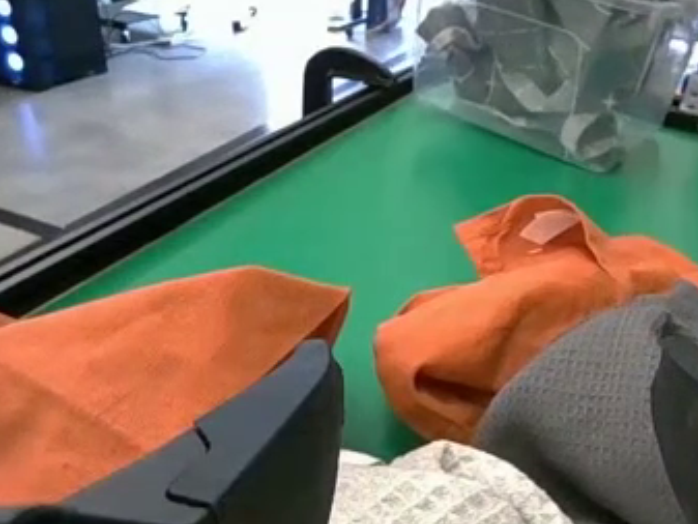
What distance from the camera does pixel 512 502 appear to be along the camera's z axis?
0.681 feet

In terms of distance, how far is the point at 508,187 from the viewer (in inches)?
22.45

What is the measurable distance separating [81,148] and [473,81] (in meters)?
2.688

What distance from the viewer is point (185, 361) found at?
207 millimetres

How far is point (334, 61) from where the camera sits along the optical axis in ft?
2.485

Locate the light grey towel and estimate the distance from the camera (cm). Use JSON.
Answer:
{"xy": [448, 522], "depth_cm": 20.0}

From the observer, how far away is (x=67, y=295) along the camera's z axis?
1.297ft

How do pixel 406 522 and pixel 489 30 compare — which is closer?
pixel 406 522

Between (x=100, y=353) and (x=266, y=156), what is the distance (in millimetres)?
369

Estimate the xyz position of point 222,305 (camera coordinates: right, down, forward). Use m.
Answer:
(-0.040, 0.014, 0.222)

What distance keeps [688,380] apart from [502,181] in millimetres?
507

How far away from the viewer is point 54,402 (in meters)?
0.195

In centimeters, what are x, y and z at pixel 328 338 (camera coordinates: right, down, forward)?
(-0.7, 3.0, 26.2)

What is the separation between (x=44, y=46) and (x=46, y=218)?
1.495m

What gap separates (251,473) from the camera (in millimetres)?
68

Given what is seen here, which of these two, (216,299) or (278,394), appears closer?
(278,394)

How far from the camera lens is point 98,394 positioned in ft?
0.639

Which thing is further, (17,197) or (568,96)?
(17,197)
